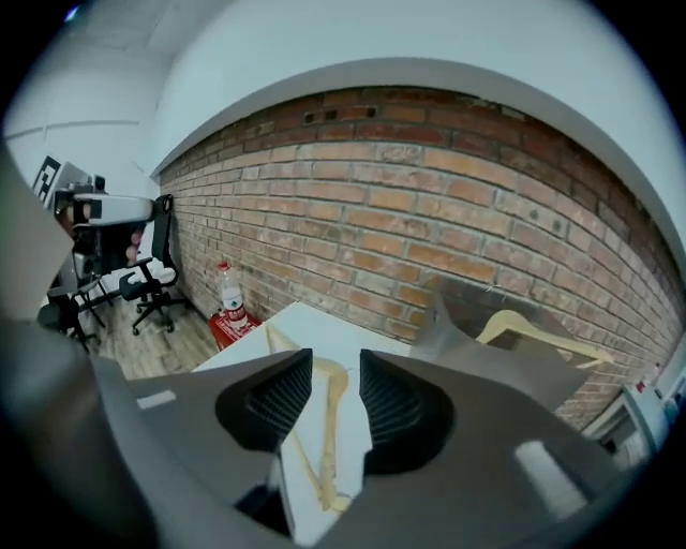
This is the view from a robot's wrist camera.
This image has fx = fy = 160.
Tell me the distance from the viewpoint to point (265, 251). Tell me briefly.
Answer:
23.9 inches, roughly.
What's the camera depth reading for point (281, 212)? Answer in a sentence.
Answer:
Its depth is about 20.7 inches.
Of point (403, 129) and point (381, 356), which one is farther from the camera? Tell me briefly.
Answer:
Point (403, 129).
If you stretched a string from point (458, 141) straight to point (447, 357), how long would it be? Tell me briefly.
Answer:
Somewhere around 17.8 inches.
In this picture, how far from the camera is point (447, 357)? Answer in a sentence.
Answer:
Its depth is about 7.6 inches.
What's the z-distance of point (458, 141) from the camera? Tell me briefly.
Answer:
Around 10.5 inches.
